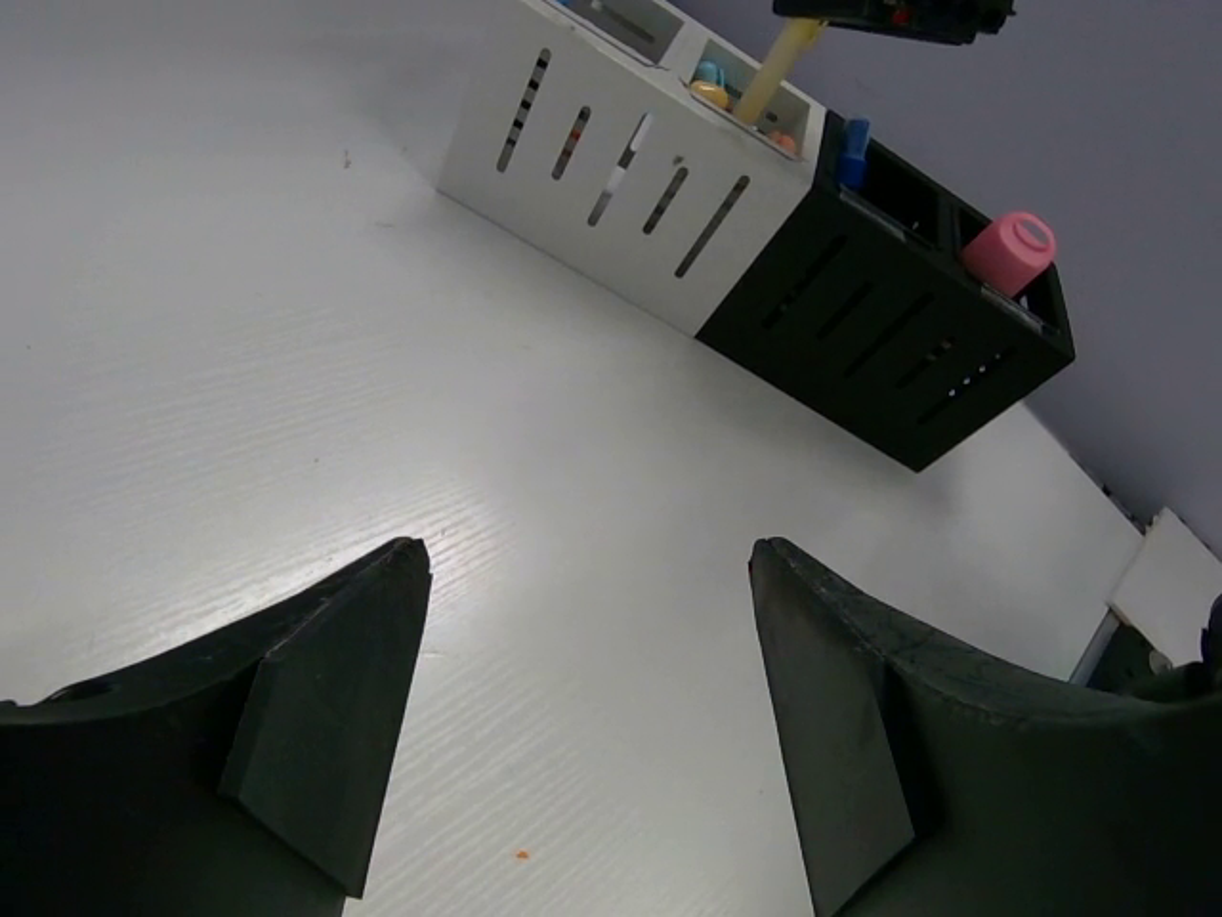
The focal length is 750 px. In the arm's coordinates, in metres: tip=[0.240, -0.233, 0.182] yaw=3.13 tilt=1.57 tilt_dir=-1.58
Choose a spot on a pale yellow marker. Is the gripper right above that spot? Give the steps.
Pale yellow marker: pixel (799, 33)
Spot straight below the gripper: (403, 784)
Gap right in the picture ≈ 0.100 m
Gap up in the picture ≈ 0.323 m
Picture right, in the arm's axes = (cos(yaw), sin(yaw)) = (cos(3.13), sin(3.13)) = (-1.000, 0.012)
Picture up, in the arm's axes = (-sin(yaw), cos(yaw)) = (-0.012, -1.000)
Move = gap right × picture right + gap up × picture up = 0.100 × (-1.000, 0.012) + 0.323 × (-0.012, -1.000) = (-0.104, -0.322) m
Goal = tip + move = (0.240, -0.233) + (-0.104, -0.322) = (0.136, -0.555) m
Length of the move = √((-0.104)² + (-0.322)²) = 0.338 m
Lined up (within 0.02 m)? 0.338 ≥ 0.02, so no
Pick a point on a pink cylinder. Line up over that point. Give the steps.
Pink cylinder: pixel (1012, 253)
Spot straight below the gripper: (403, 784)
Gap right in the picture ≈ 0.272 m
Gap up in the picture ≈ 0.288 m
Picture right, in the arm's axes = (cos(yaw), sin(yaw)) = (cos(3.13), sin(3.13)) = (-1.000, 0.012)
Picture up, in the arm's axes = (-sin(yaw), cos(yaw)) = (-0.012, -1.000)
Move = gap right × picture right + gap up × picture up = 0.272 × (-1.000, 0.012) + 0.288 × (-0.012, -1.000) = (-0.275, -0.285) m
Goal = tip + move = (0.240, -0.233) + (-0.275, -0.285) = (-0.035, -0.518) m
Length of the move = √((-0.275)² + (-0.285)²) = 0.396 m
Lined up before moving (within 0.02 m)? 0.396 ≥ 0.02, so no
